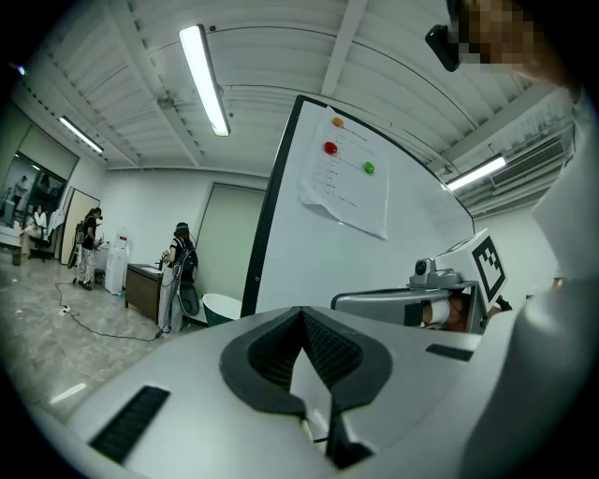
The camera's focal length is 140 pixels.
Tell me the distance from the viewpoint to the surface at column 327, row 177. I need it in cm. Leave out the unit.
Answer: 25.5
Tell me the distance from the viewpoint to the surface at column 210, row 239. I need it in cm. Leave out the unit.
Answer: 225.3
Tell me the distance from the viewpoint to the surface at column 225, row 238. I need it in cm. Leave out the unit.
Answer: 230.3
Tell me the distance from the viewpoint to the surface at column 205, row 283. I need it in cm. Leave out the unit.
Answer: 211.7
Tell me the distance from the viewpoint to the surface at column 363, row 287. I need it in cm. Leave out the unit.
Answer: 24.1
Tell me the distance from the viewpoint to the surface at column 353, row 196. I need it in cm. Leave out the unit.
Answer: 26.5
